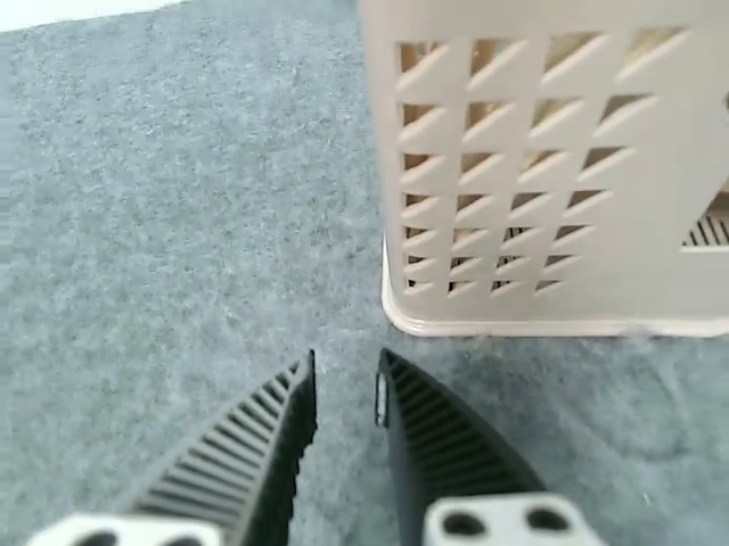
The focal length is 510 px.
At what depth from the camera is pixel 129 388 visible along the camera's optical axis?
0.201m

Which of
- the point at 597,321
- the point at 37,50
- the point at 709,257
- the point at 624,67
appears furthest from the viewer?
the point at 37,50

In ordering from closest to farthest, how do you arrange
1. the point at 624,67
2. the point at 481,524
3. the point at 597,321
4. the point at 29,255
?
the point at 481,524, the point at 624,67, the point at 597,321, the point at 29,255

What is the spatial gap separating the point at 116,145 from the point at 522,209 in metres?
0.226

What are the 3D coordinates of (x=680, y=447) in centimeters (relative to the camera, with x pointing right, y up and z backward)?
(10.3, -5.5, -16.6)

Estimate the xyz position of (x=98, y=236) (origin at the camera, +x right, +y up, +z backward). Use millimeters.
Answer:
(-124, 20, -242)

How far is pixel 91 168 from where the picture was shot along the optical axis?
266 mm

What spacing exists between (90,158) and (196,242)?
90mm

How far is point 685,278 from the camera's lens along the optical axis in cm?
15.7

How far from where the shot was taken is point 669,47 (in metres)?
0.095

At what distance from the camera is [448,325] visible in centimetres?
19.2

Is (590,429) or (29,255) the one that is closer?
(590,429)

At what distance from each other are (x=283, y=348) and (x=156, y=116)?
6.30 inches

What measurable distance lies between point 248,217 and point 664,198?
168 mm

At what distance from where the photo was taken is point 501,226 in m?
0.139

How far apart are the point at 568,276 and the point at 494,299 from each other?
0.025 metres

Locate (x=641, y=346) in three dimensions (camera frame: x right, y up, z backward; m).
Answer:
(0.099, -0.024, -0.183)

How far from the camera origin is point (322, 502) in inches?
6.77

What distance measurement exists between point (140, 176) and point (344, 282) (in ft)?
0.408

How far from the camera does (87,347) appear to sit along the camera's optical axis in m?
0.212

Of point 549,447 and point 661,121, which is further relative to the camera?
point 549,447

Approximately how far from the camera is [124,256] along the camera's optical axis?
0.767 feet

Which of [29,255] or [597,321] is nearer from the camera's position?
[597,321]
